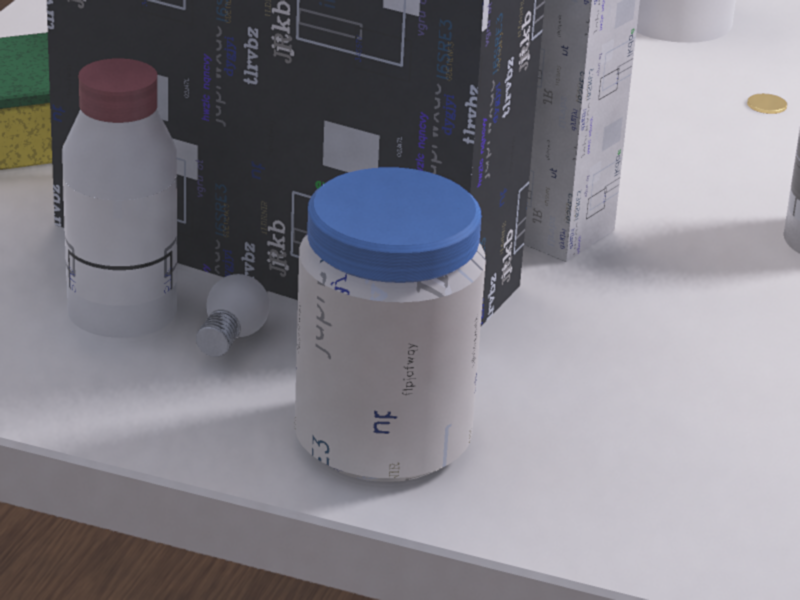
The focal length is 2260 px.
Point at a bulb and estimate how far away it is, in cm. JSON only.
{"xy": [232, 313], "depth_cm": 88.5}
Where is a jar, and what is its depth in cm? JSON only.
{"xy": [388, 323], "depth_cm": 78.2}
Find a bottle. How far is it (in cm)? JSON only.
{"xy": [120, 204], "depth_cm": 86.9}
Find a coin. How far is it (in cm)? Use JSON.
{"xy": [767, 103], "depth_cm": 111.0}
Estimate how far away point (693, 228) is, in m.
1.001
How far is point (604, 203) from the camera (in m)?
0.978
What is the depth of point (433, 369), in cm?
79.7
